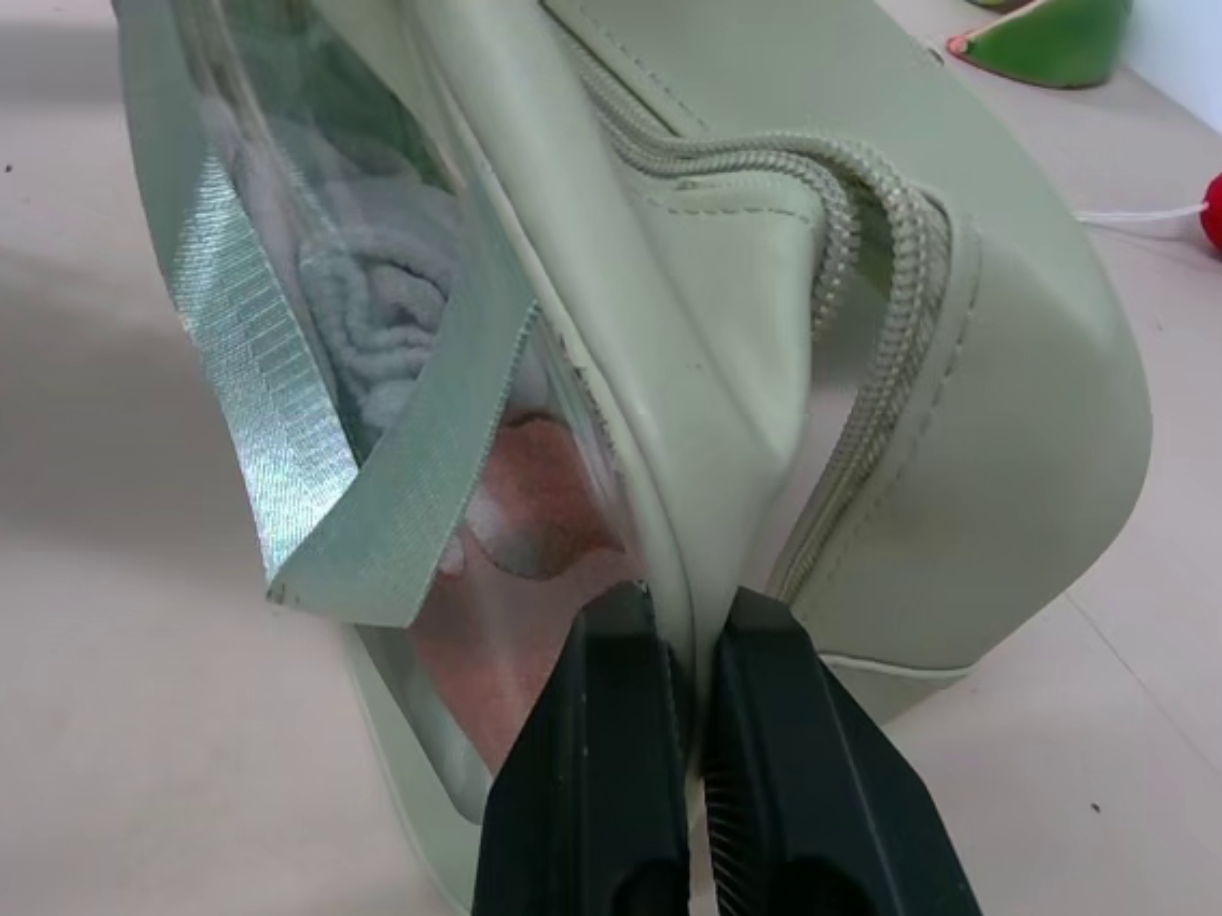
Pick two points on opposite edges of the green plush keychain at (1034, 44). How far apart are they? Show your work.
Physical span ~ 11.4 cm
Opposite edges: (949, 44), (1121, 44)
Apparent span = 1121 - 949 = 172 px
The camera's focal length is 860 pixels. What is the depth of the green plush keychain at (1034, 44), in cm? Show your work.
Depth = focal length * physical span / apparent span = 860 * 11.4 / 172 = 57.0 cm
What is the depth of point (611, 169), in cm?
9.3
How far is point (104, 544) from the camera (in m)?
0.213
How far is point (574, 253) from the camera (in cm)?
8.6
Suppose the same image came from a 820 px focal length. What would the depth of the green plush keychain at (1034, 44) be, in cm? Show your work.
Depth = focal length * physical span / apparent span = 820 * 11.4 / 172 = 54.3 cm
